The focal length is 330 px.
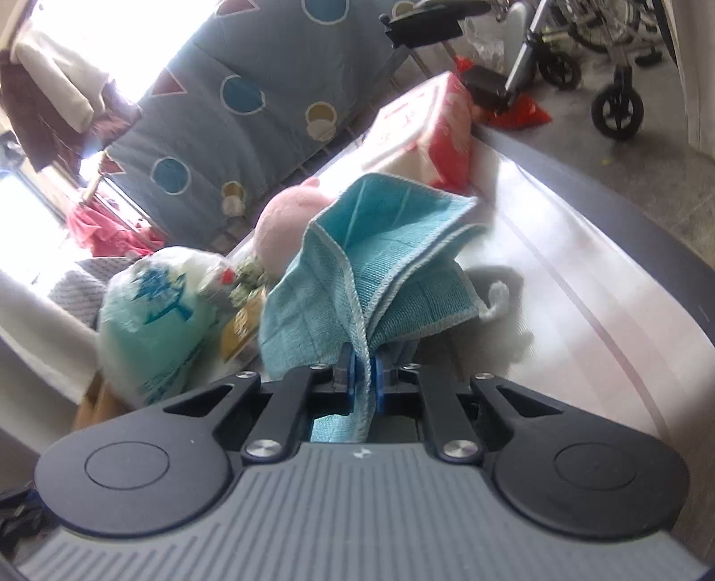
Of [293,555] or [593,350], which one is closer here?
[293,555]

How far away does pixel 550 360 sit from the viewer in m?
0.125

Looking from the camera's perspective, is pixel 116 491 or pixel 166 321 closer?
pixel 116 491

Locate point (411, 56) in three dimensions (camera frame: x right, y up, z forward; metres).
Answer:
(0.243, 0.957, 1.190)

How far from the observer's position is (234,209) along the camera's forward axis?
5.176 feet

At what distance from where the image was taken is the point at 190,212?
1550 mm

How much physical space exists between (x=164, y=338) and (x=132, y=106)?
4.336 ft

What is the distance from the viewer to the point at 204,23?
0.988 metres

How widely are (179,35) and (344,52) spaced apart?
0.753m

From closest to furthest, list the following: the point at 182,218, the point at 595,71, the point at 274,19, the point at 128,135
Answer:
the point at 595,71, the point at 274,19, the point at 128,135, the point at 182,218

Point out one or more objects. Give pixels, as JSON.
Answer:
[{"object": "teal cloth", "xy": [357, 263]}]

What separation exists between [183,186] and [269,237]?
1.468 metres

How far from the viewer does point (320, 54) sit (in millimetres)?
1135

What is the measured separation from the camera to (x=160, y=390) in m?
0.320

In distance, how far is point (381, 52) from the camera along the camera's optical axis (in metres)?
1.138

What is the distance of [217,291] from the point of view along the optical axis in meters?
0.358

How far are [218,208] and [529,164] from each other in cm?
160.7

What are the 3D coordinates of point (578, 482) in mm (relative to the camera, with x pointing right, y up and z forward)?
(41, -38, 41)
